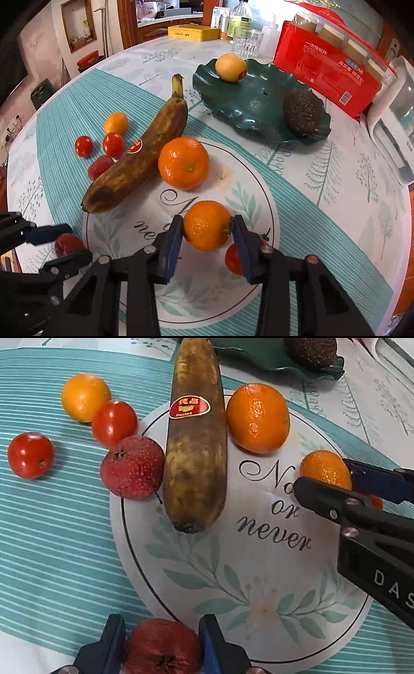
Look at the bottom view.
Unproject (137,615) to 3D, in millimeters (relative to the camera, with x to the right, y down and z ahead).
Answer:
(-33, 53, 121)

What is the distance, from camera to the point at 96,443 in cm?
15.7

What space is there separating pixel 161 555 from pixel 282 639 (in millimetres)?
84

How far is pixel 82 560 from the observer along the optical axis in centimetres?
12.5

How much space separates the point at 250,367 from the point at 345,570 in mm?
219

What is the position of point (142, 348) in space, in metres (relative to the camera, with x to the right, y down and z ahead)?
(-0.050, -0.149, 0.216)

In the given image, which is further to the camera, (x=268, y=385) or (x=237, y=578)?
(x=268, y=385)

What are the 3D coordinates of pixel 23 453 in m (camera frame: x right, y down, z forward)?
(-0.095, -0.033, 0.119)

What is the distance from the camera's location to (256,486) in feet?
0.573

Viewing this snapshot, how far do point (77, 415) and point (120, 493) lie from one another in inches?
2.52

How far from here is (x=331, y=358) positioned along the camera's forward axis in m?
0.237

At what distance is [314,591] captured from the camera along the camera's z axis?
15.5 cm

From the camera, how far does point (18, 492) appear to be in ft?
0.426

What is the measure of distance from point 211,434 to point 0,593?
138 millimetres

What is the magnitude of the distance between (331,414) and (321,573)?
171 millimetres

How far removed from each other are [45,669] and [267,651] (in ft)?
0.386

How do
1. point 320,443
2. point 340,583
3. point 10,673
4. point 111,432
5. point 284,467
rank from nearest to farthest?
point 10,673 < point 111,432 < point 340,583 < point 284,467 < point 320,443

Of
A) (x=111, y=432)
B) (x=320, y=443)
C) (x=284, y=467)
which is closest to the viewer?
(x=111, y=432)

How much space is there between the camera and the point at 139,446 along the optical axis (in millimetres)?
130

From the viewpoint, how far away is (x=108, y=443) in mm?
145

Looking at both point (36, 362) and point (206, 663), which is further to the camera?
point (36, 362)

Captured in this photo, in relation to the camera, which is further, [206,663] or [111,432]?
[111,432]

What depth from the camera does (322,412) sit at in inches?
9.56
